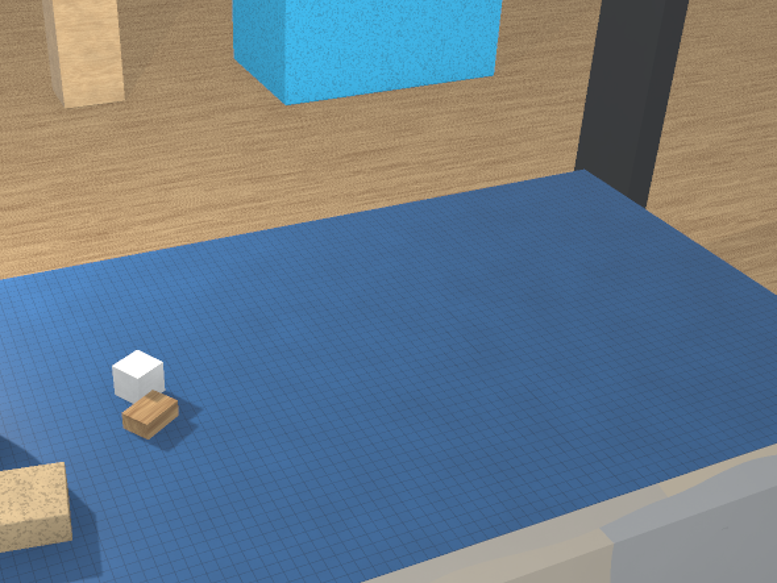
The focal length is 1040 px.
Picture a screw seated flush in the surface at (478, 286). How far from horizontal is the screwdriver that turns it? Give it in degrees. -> 90°
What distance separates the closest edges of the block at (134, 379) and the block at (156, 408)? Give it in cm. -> 0.8 cm
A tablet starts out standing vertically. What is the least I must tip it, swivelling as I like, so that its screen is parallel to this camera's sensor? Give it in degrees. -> 31°
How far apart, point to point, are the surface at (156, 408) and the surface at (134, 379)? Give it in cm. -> 4.2 cm
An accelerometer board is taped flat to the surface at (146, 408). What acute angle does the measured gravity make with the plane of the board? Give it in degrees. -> 90°
